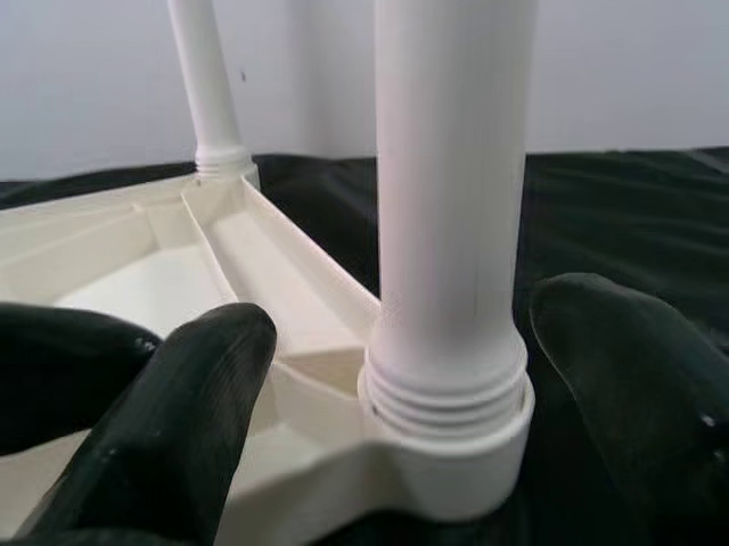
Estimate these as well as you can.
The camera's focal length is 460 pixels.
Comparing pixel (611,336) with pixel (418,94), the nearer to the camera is pixel (611,336).
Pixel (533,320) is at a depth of 10.2 cm.
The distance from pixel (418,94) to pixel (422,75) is 0.4 cm.
